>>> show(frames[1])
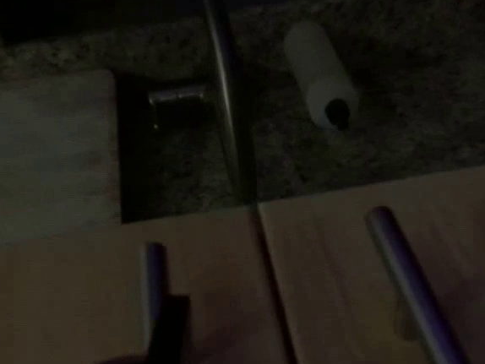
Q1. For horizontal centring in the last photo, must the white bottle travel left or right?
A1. Left

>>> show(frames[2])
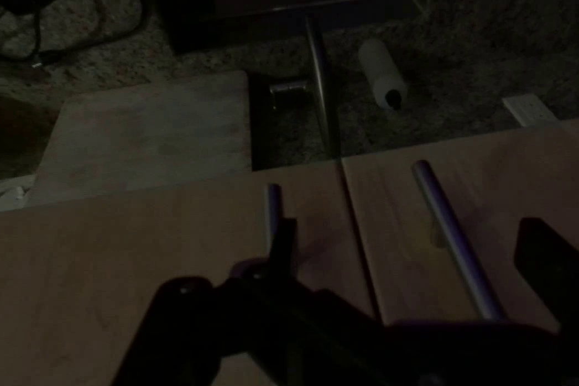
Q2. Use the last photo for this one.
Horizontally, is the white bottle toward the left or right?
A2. Right

